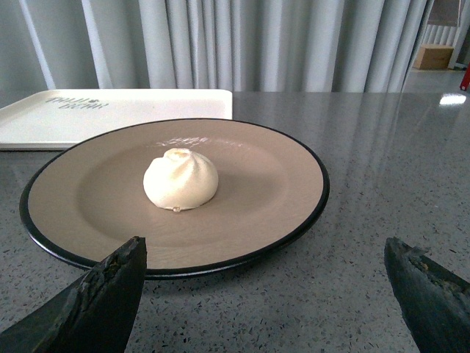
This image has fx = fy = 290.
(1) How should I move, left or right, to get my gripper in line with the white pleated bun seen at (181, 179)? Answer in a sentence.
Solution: Relative to the gripper, the white pleated bun seen at (181, 179) is on the left.
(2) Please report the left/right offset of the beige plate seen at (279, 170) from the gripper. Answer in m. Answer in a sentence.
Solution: The left-right offset of the beige plate seen at (279, 170) with respect to the end effector is 0.031 m to the right.
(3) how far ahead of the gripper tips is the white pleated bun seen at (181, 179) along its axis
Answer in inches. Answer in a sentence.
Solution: Looking down the gripper's axis, the fingertips are behind the white pleated bun seen at (181, 179) by 4.4 in.
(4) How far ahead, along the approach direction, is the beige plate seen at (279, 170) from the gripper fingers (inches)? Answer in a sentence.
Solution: Looking down the gripper's axis, the fingertips are behind the beige plate seen at (279, 170) by 6.0 in.
